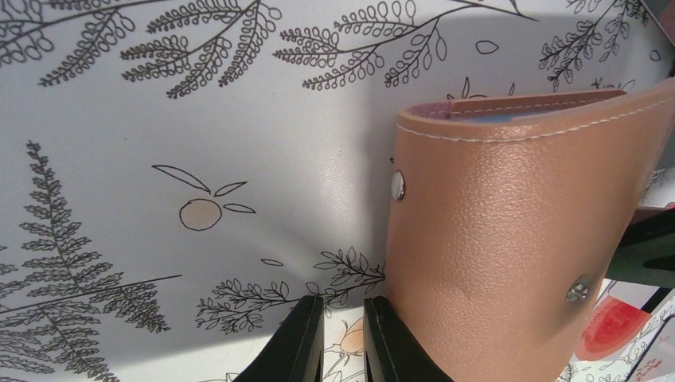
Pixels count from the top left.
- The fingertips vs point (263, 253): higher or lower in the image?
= lower
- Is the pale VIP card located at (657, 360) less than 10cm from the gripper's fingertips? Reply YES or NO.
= NO
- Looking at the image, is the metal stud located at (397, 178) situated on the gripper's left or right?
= right
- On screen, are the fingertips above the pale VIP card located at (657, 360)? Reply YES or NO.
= YES
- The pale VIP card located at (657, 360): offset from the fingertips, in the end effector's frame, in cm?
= right by 18.6, down by 10.6 and forward by 7.2
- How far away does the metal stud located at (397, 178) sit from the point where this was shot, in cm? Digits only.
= 8.0
